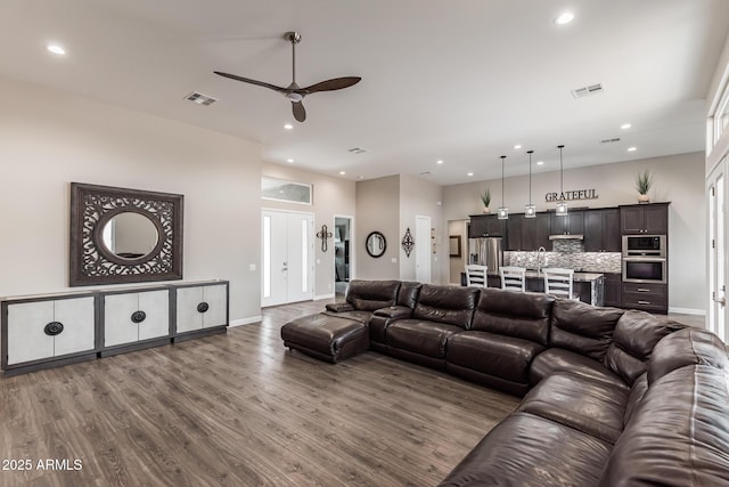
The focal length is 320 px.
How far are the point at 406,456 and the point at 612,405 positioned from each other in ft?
4.54

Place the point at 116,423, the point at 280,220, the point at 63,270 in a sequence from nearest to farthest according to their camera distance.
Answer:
1. the point at 116,423
2. the point at 63,270
3. the point at 280,220

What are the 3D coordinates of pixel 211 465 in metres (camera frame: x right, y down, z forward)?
(-1.03, 1.50, 2.16)

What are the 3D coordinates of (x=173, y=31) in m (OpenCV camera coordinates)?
(-1.77, -1.97, 2.97)

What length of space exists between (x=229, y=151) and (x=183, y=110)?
3.80 feet

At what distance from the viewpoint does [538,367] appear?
293cm

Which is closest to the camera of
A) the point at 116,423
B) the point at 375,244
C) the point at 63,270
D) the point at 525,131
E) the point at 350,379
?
the point at 116,423

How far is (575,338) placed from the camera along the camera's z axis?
314 cm

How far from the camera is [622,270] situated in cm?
713

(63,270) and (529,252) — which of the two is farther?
(529,252)

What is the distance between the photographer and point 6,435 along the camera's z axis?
98.1 inches

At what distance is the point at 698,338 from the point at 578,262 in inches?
269

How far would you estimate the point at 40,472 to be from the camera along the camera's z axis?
2084 millimetres

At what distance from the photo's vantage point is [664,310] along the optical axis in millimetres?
6680

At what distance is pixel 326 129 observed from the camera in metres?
5.43

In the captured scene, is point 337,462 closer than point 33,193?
Yes

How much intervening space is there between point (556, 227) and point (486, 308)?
546cm

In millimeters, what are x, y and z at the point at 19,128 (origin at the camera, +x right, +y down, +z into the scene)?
(-4203, -1403, 3900)

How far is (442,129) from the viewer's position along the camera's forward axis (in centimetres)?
546

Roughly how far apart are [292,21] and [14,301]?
4266mm

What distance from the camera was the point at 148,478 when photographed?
2.04 m

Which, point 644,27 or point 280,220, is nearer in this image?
point 644,27

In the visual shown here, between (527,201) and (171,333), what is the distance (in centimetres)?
886
